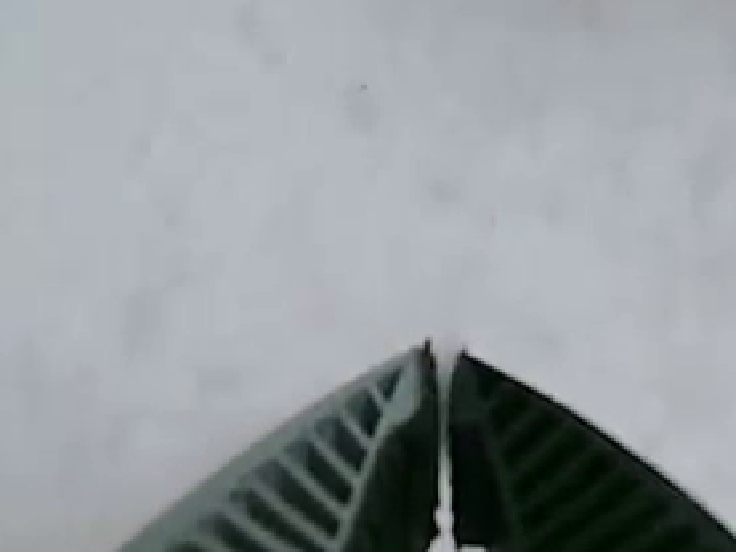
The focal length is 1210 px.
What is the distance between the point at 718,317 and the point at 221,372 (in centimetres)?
7.3

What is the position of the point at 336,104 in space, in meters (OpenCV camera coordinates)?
(-0.005, -0.027, 0.193)

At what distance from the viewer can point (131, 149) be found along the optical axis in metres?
0.204

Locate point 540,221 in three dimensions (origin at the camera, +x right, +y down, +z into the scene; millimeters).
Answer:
(25, -8, 175)

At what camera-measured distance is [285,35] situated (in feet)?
0.659

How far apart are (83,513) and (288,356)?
0.037 meters

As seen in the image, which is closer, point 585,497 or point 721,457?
point 585,497

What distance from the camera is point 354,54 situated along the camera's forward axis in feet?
0.640

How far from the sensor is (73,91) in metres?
0.212

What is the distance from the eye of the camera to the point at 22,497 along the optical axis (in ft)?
0.621

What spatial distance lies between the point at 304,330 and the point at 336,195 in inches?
0.85

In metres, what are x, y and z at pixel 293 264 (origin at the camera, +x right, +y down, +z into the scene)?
(-0.011, -0.002, 0.187)

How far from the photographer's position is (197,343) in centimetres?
18.8

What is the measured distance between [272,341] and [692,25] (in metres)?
0.079

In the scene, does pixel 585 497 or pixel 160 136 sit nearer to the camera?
pixel 585 497

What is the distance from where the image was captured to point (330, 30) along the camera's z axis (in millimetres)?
198

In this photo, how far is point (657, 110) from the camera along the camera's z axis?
0.569ft

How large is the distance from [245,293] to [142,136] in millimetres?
36

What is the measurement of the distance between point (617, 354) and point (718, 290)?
0.054 feet

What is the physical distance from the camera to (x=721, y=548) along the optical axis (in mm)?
102
